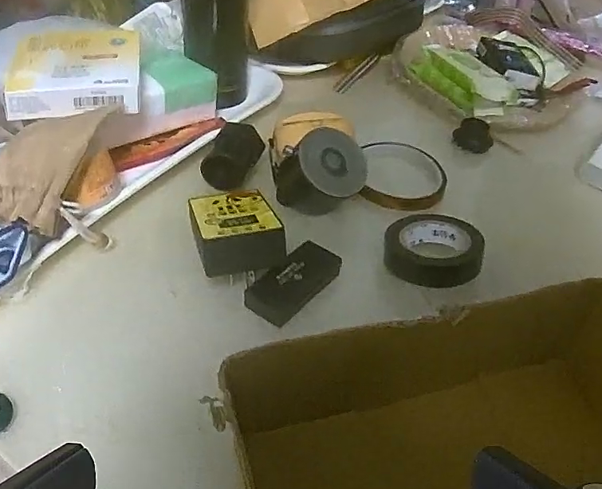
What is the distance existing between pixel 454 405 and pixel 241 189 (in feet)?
0.832

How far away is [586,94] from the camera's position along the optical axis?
67.4 cm

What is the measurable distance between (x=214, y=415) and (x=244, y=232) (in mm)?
115

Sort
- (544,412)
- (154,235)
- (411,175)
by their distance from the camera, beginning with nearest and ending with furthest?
(544,412)
(154,235)
(411,175)

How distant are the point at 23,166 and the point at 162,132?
0.165 metres

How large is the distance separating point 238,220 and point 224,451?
15.4 cm

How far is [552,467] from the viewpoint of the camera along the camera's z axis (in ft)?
0.991

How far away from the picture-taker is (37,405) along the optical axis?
0.325m

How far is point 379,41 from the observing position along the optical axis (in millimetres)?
660

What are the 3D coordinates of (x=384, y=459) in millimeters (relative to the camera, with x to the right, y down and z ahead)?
(46, 116, 305)

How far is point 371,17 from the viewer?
629 mm

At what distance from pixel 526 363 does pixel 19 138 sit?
1.284 feet

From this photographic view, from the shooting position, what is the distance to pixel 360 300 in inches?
15.89

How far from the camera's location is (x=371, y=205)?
0.484m

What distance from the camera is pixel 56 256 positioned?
0.422 meters

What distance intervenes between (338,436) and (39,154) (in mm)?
281

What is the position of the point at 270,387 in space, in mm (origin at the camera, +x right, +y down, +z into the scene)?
(-15, 71, 289)

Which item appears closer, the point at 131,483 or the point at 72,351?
the point at 131,483

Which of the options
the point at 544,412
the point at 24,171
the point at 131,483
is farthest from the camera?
the point at 24,171

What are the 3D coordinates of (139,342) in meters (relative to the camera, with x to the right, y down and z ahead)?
(-0.104, 0.061, 0.366)

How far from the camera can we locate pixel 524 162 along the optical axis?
0.551m

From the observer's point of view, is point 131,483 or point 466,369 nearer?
point 131,483
